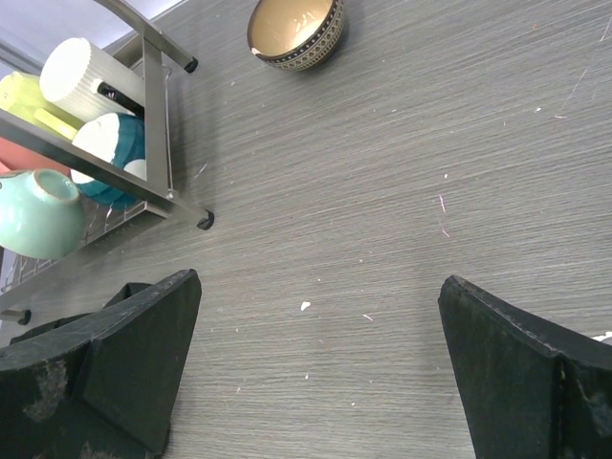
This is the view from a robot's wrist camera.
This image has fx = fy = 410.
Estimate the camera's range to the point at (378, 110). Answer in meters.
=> 0.405 meters
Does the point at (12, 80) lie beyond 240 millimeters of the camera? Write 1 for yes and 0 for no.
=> 1
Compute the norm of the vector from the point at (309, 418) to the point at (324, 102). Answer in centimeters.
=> 31.3 centimeters
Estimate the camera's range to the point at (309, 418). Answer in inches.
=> 13.7 inches
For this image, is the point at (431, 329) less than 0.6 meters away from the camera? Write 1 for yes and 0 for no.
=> 1
